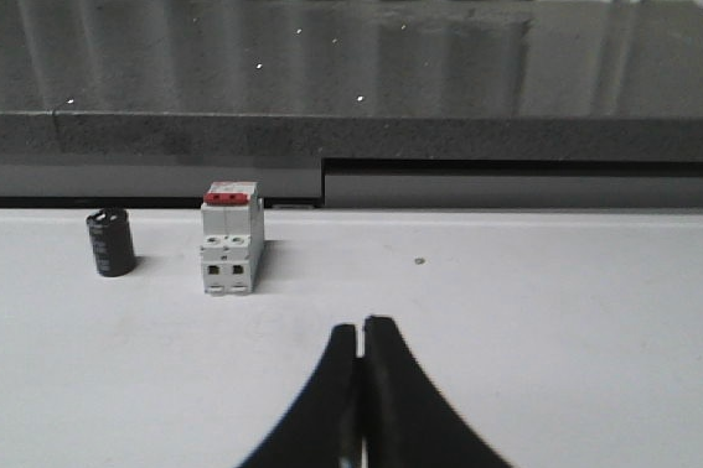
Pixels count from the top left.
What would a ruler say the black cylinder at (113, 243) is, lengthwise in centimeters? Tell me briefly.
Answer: around 5.4 centimeters
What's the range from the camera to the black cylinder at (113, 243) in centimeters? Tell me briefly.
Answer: Maybe 46.8 centimeters.
